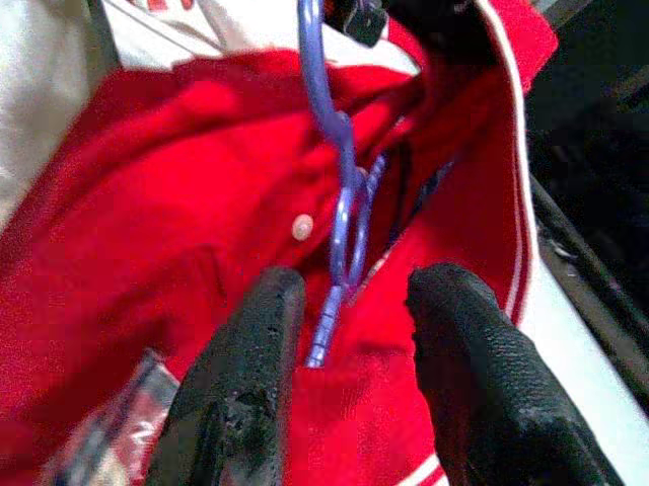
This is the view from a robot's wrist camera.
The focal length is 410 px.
the surface at (478, 284) distance to camera ... 7.9cm
the surface at (279, 47) z distance from camera ... 28.4cm
the surface at (255, 300) vs the surface at (579, 430) nearer ... the surface at (579, 430)
